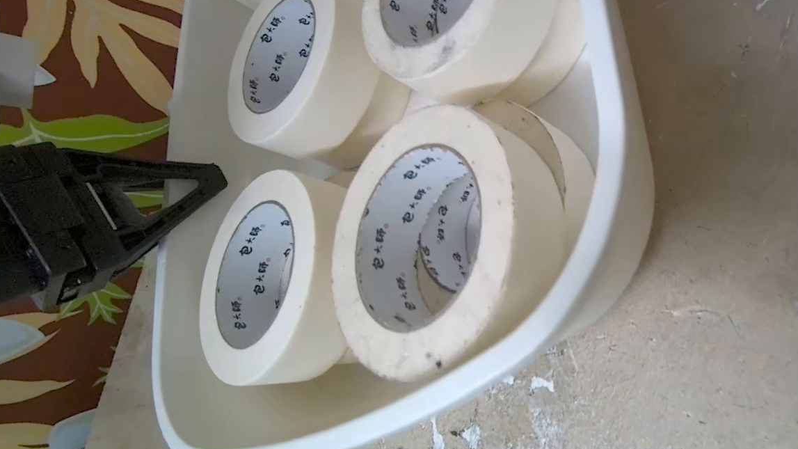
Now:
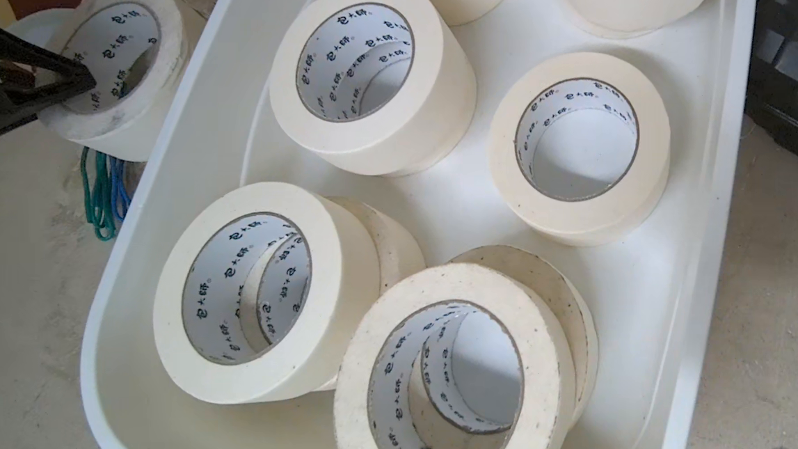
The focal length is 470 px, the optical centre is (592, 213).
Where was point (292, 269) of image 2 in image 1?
hidden
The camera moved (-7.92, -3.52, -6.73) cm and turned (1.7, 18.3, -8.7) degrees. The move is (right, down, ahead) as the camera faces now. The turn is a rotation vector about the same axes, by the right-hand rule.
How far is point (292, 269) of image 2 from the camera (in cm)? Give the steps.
In image 1: hidden, so can't triangulate
Estimated depth ≈ 32.5 cm
